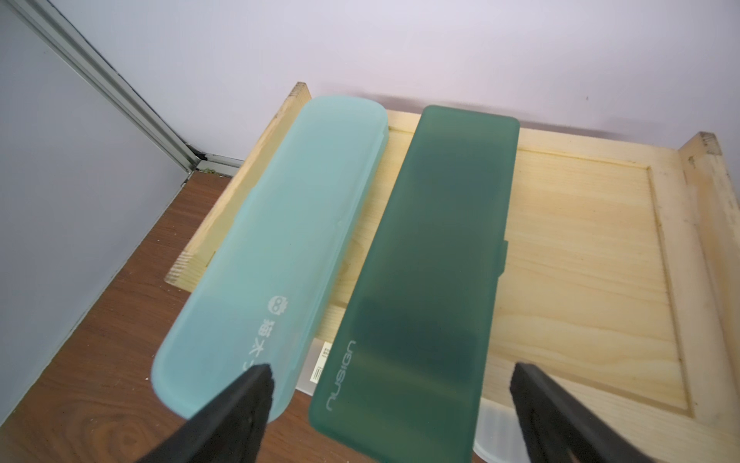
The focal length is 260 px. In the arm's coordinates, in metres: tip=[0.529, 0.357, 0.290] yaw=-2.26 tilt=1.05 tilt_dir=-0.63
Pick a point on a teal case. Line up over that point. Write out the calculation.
Teal case: pixel (248, 320)
Where the gripper would land: (389, 387)
Gap right in the image ~ -0.081 m
Gap up in the image ~ 0.031 m
Image right, in the arm's axes = (cos(yaw), sin(yaw)) = (cos(-2.26), sin(-2.26)) = (-0.636, -0.772)
Image up, in the arm's axes = (-sin(yaw), cos(yaw)) = (0.772, -0.636)
Move = gap right * image right + gap up * image up = -0.081 * (-0.636, -0.772) + 0.031 * (0.772, -0.636) = (0.075, 0.043) m
Goal = tip + move = (0.529, 0.357) + (0.075, 0.043) = (0.604, 0.400) m
Length of the move = sqrt(0.075**2 + 0.043**2) = 0.086 m
Lined up before the move (within 0.02 m)? 0.086 >= 0.02, so no
